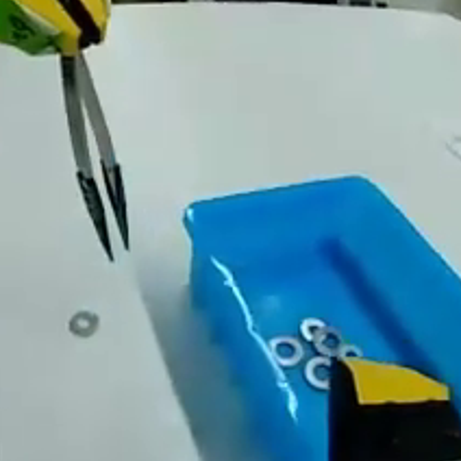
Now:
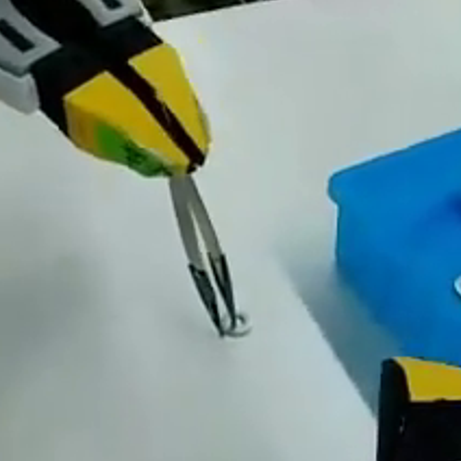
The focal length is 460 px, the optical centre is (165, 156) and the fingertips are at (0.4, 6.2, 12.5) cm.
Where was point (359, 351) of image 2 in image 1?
[193, 375]
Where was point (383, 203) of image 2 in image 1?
[242, 239]
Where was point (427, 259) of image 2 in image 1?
[280, 298]
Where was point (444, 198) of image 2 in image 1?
[315, 242]
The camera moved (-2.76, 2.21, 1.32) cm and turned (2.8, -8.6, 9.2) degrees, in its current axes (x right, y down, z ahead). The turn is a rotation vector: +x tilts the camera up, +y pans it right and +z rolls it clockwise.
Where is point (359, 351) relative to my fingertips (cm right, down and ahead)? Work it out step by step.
Same point in image 1: (193, 375)
Lens distortion: too large to triangulate
Estimated depth ≈ 18.5 cm
Right of the camera ≈ 9.0 cm
Down from the camera ≈ 9.0 cm
Offset = (right, down, depth) - fingertips = (9.0, 9.0, 18.5) - (0.4, 6.2, 12.5) = (8.6, 2.8, 6.0) cm
Between the fingers? no
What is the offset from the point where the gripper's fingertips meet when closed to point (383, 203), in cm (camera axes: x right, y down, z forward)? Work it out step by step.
Same point in image 1: (242, 239)
Lens distortion: too large to triangulate
Estimated depth ≈ 22.7 cm
Right of the camera ≈ 11.7 cm
Down from the camera ≈ 2.5 cm
Offset = (right, down, depth) - fingertips = (11.7, 2.5, 22.7) - (0.4, 6.2, 12.5) = (11.3, -3.7, 10.2) cm
Between the fingers? no
